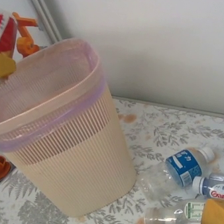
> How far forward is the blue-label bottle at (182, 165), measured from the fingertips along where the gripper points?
I'd say 13.6 inches.
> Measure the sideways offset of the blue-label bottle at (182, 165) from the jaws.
Estimate: 6.5 inches right.
